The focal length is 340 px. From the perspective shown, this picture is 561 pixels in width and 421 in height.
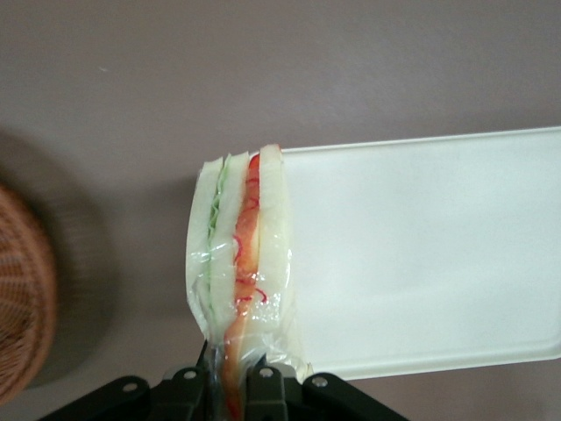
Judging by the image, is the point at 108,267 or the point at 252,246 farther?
the point at 108,267

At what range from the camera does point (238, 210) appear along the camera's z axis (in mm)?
167

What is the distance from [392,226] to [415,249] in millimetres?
38

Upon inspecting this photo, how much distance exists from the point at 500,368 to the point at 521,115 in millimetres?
294

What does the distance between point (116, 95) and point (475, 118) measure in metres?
0.356

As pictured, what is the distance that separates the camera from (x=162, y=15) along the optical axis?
312 mm

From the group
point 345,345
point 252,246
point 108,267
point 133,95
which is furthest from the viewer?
point 345,345

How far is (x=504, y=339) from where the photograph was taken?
1.304 ft

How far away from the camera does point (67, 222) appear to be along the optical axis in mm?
348

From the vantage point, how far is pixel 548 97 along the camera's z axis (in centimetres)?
34.0

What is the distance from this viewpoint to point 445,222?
1.194 ft

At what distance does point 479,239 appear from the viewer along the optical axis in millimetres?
369

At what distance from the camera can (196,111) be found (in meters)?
0.331

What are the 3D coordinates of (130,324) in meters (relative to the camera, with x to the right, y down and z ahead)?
(-0.170, 0.122, 0.376)

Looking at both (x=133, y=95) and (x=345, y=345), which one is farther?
(x=345, y=345)

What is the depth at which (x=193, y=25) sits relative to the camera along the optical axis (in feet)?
1.033

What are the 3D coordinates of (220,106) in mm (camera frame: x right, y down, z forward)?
(-61, -106, 331)

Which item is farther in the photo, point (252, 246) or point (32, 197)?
point (32, 197)

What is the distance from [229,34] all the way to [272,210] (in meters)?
0.231

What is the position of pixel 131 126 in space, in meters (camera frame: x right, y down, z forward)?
(-0.148, -0.086, 0.332)

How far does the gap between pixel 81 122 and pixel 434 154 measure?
1.160 feet

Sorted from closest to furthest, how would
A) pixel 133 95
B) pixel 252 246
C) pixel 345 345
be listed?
1. pixel 252 246
2. pixel 133 95
3. pixel 345 345

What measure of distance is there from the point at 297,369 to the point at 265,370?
2.2 cm
